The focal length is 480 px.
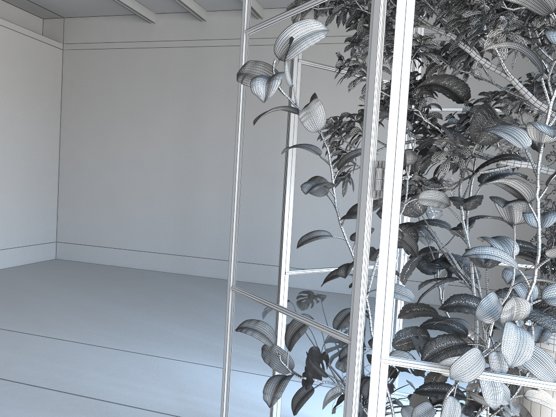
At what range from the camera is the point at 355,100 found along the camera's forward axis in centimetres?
718

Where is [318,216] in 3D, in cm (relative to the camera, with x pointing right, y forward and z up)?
(62, 740, -12)

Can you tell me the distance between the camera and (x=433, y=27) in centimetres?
196

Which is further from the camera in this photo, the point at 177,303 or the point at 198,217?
the point at 198,217

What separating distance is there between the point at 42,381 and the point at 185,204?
14.9ft

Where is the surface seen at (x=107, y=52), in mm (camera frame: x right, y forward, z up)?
(-2958, 8340, 2694)

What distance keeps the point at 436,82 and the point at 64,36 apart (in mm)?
8187

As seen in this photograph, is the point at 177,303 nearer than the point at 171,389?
No

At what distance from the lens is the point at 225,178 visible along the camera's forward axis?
781 cm

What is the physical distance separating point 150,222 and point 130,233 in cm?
44

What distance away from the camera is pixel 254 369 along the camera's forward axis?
419 cm

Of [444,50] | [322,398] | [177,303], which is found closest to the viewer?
[444,50]

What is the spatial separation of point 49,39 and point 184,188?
11.5 ft

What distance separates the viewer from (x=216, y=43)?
7765 mm

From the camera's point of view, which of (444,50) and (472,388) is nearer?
(472,388)

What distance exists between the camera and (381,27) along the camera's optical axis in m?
1.39

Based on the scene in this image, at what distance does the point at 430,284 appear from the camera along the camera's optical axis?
6.97 metres

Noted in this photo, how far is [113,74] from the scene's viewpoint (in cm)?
832

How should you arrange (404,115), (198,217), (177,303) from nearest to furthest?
1. (404,115)
2. (177,303)
3. (198,217)

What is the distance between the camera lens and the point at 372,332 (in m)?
1.76

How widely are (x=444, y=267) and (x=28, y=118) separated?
7692mm

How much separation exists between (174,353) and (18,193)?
16.4 ft

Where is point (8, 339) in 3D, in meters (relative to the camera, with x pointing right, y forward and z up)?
(-2.55, 4.55, -1.24)
